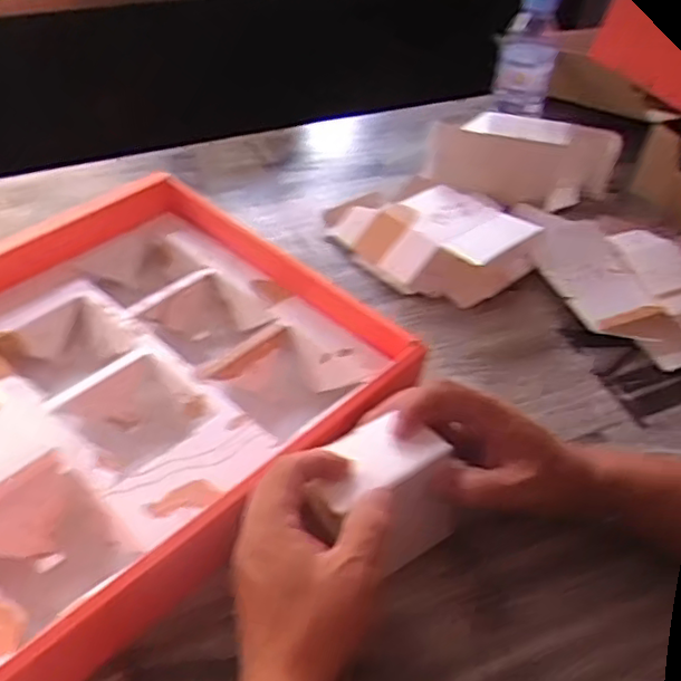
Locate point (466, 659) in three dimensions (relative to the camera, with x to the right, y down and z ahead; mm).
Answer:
(78, 199, 440)

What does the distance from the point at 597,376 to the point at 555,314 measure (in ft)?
0.232

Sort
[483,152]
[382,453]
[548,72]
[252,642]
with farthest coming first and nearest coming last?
1. [548,72]
2. [483,152]
3. [382,453]
4. [252,642]

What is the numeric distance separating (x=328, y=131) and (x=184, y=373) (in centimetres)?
45.8

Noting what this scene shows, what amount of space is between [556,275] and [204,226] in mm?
337

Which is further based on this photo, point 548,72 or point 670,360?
point 548,72

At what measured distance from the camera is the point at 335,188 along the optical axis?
811mm

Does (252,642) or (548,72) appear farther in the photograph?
(548,72)

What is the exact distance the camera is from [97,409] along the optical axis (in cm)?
53.6

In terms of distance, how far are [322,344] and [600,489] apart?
0.762 feet

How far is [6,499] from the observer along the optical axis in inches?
18.00

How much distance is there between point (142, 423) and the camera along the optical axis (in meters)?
0.548

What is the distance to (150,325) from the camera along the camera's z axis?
0.588 meters

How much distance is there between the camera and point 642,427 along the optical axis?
22.44 inches

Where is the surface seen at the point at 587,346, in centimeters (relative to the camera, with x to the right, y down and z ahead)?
(21.9, 0.5, 62.3)

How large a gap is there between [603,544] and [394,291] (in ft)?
0.960

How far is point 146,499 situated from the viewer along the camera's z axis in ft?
1.516

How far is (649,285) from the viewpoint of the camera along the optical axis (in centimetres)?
64.2

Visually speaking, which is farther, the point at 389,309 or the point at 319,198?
the point at 319,198

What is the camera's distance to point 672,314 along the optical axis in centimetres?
61.8

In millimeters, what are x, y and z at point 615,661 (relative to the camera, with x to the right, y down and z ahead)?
(171, 199, 437)

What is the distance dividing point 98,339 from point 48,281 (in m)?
0.087

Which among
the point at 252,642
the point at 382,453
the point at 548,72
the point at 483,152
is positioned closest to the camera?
the point at 252,642
